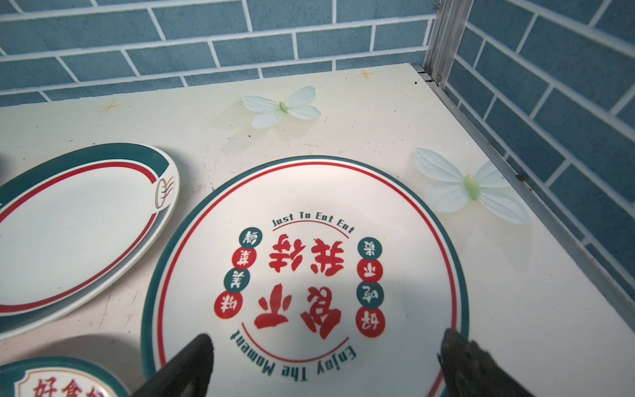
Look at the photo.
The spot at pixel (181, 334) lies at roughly 143 millimeters from the camera.
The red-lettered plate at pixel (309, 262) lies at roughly 178 millimeters from the camera.
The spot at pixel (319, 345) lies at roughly 143 millimeters from the camera.
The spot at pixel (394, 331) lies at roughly 144 millimeters from the camera.
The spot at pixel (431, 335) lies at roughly 134 millimeters from the camera.
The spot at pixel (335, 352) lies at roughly 140 millimeters from the camera.
